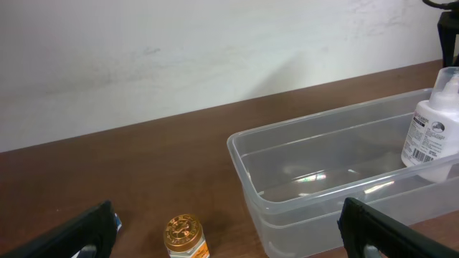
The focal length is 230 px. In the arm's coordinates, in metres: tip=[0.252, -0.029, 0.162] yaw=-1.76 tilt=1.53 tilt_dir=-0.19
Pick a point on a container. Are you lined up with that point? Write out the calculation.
Container: pixel (318, 158)
Going straight down, the gripper lands: below the image
Offset right in the image ≈ 0.112 m
Offset up in the image ≈ 0.212 m
Image right, in the arm's axes = (cos(yaw), sin(yaw)) = (cos(-1.76), sin(-1.76)) = (-0.188, -0.982)
Image up, in the arm's axes = (-sin(yaw), cos(yaw)) = (0.982, -0.188)
Move = offset right × image right + offset up × image up = 0.112 × (-0.188, -0.982) + 0.212 × (0.982, -0.188) = (0.187, -0.150) m
Target = tip + move = (0.252, -0.029) + (0.187, -0.150) = (0.439, -0.179) m
Distance to move = √(0.187² + (-0.150)²) = 0.240 m
Lined up (within 0.02 m)? 0.240 ≥ 0.02, so no
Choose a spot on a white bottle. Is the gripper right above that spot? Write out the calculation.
White bottle: pixel (432, 137)
Going straight down, the gripper lands: below the image
Offset right in the image ≈ 0.226 m
Offset up in the image ≈ 0.162 m
Image right, in the arm's axes = (cos(yaw), sin(yaw)) = (cos(-1.76), sin(-1.76)) = (-0.188, -0.982)
Image up, in the arm's axes = (-sin(yaw), cos(yaw)) = (0.982, -0.188)
Move = offset right × image right + offset up × image up = 0.226 × (-0.188, -0.982) + 0.162 × (0.982, -0.188) = (0.117, -0.252) m
Target = tip + move = (0.252, -0.029) + (0.117, -0.252) = (0.369, -0.281) m
Distance to move = √(0.117² + (-0.252)²) = 0.278 m
Lined up (within 0.02 m)? 0.278 ≥ 0.02, so no
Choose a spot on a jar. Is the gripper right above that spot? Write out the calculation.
Jar: pixel (185, 244)
Going straight down, the gripper lands: below the image
Offset right in the image ≈ -0.060 m
Offset up in the image ≈ 0.077 m
Image right, in the arm's axes = (cos(yaw), sin(yaw)) = (cos(-1.76), sin(-1.76)) = (-0.188, -0.982)
Image up, in the arm's axes = (-sin(yaw), cos(yaw)) = (0.982, -0.188)
Move = offset right × image right + offset up × image up = -0.060 × (-0.188, -0.982) + 0.077 × (0.982, -0.188) = (0.087, 0.044) m
Target = tip + move = (0.252, -0.029) + (0.087, 0.044) = (0.339, 0.015) m
Distance to move = √(0.087² + 0.044²) = 0.097 m
Lined up (within 0.02 m)? 0.097 ≥ 0.02, so no
